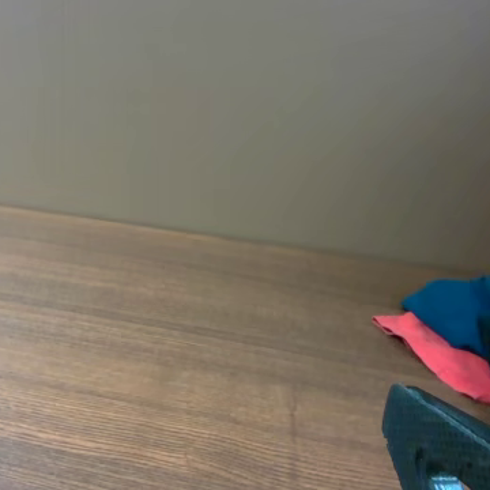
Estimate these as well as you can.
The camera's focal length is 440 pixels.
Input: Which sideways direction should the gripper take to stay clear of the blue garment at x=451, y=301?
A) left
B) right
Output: A) left
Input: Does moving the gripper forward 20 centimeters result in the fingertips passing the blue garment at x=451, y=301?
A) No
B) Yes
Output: A) No
